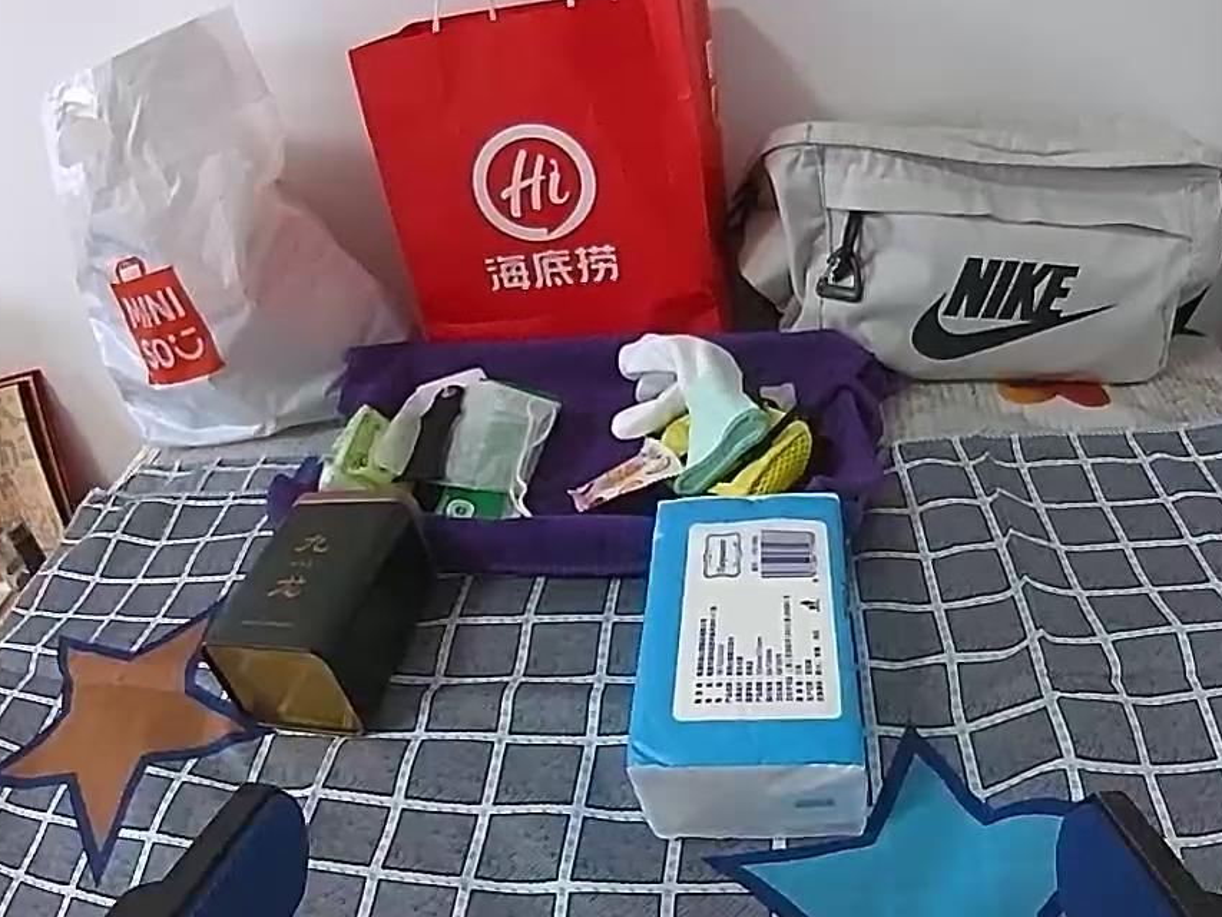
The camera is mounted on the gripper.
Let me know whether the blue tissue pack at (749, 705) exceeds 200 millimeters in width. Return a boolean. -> false
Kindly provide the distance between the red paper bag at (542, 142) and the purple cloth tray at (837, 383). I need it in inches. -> 9.9 inches
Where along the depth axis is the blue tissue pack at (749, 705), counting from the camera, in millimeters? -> 333 millimeters
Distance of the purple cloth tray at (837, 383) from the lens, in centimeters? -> 54.4 centimeters
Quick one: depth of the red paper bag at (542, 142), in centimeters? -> 53.8 centimeters
